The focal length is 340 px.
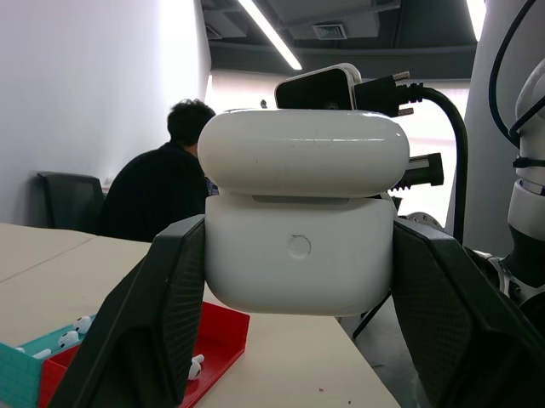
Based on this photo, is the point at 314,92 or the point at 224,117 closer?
the point at 224,117

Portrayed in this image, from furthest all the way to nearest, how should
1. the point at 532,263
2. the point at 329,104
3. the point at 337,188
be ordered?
1. the point at 532,263
2. the point at 329,104
3. the point at 337,188

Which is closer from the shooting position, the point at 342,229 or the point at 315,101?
the point at 342,229

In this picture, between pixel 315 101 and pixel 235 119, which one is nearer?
pixel 235 119

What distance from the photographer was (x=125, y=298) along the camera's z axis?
0.063 m

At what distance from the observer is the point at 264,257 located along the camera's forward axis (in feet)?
0.276

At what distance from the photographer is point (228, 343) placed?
0.337 m

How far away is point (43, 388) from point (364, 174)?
24.5 cm

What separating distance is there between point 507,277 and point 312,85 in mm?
264

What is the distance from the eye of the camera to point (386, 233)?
0.087m

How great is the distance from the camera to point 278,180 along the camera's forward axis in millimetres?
80

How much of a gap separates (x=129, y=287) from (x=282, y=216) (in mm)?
39

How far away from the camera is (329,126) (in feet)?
0.255

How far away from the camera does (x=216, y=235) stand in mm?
88

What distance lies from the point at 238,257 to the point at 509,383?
6.0cm

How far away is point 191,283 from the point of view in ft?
0.258

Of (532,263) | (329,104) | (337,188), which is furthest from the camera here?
(532,263)

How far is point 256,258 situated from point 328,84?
136 mm

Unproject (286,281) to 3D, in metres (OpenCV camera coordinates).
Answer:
(0.004, 0.019, 0.084)

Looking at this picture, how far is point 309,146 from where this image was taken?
0.076 m

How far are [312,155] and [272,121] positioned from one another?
0.013m

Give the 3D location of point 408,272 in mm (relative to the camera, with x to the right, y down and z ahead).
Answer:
(34, 17, 83)

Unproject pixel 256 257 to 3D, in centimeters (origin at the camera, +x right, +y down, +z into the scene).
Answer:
(-0.4, 1.3, 8.4)
